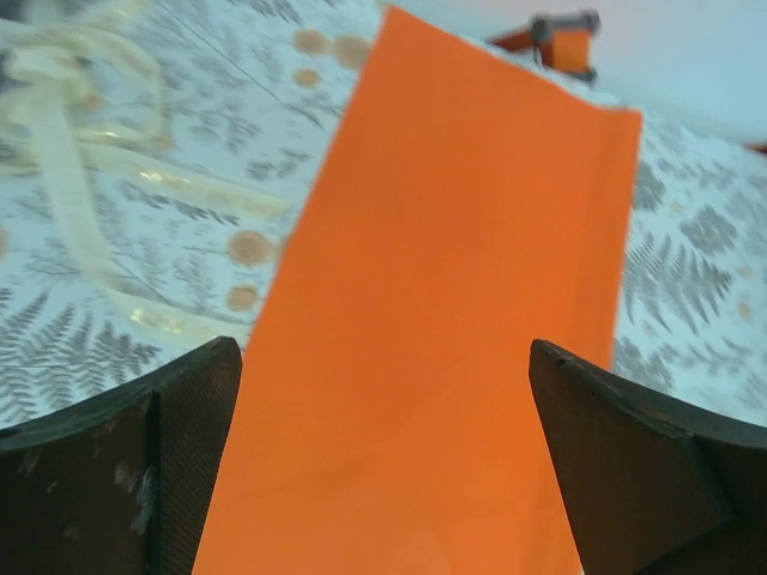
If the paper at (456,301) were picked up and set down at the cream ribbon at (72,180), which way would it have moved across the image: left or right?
left
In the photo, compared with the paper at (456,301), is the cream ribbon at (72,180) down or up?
up
